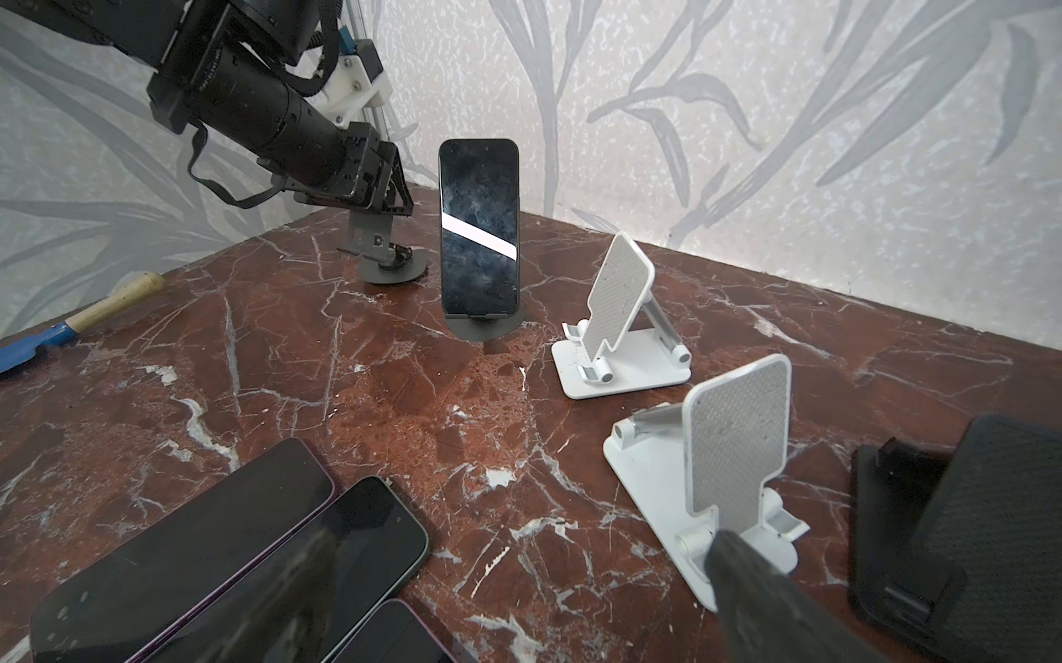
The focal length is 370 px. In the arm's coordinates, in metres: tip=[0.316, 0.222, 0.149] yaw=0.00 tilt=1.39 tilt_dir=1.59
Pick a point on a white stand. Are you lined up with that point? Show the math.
White stand: pixel (621, 321)
Where the gripper would land if it went straight down: below the picture
Offset right in the picture ≈ 0.068 m
Offset up in the picture ≈ 0.177 m
Picture right, in the arm's axes = (cos(yaw), sin(yaw)) = (cos(0.00), sin(0.00)) = (1.000, 0.000)
Picture up, in the arm's axes = (-sin(yaw), cos(yaw)) = (0.000, 1.000)
Move = offset right · picture right + offset up · picture up = 0.068 · (1.000, 0.000) + 0.177 · (0.000, 1.000) = (0.068, 0.177) m
Goal = tip + move = (0.316, 0.222) + (0.068, 0.177) = (0.384, 0.399) m
Distance to move = √(0.068² + 0.177²) = 0.190 m
Lined up (within 0.02 m)? 0.190 ≥ 0.02, so no
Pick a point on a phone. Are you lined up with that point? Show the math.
Phone: pixel (480, 235)
Where the gripper would land if it went straight down: below the picture
Offset right in the picture ≈ -0.041 m
Offset up in the picture ≈ 0.272 m
Picture right, in the arm's axes = (cos(yaw), sin(yaw)) = (cos(0.00), sin(0.00)) = (1.000, 0.000)
Picture up, in the arm's axes = (-sin(yaw), cos(yaw)) = (0.000, 1.000)
Move = offset right · picture right + offset up · picture up = -0.041 · (1.000, 0.000) + 0.272 · (0.000, 1.000) = (-0.041, 0.272) m
Goal = tip + move = (0.316, 0.222) + (-0.041, 0.272) = (0.275, 0.494) m
Distance to move = √((-0.041)² + 0.272²) = 0.275 m
Lined up (within 0.02 m)? 0.275 ≥ 0.02, so no
